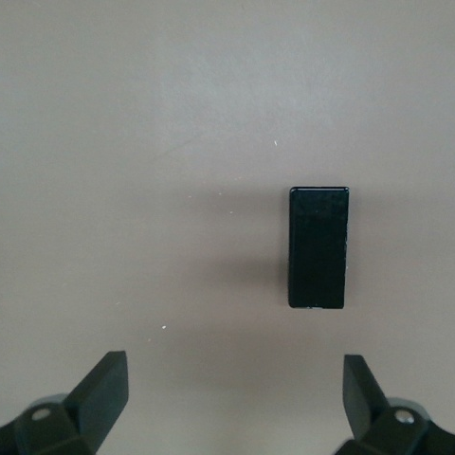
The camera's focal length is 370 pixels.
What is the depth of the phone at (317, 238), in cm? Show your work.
Actual span ~ 15.5 cm
Endpoints: (316, 307), (319, 186)
Span in pixels = sqrt((319 - 316)**2 + (307 - 186)**2) = 121 px
Distance = focal length * actual span / span in pixels = 370 * 15.5 / 121 = 47.4 cm
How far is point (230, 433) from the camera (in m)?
0.534
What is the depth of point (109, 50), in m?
0.417
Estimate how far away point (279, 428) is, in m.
0.531
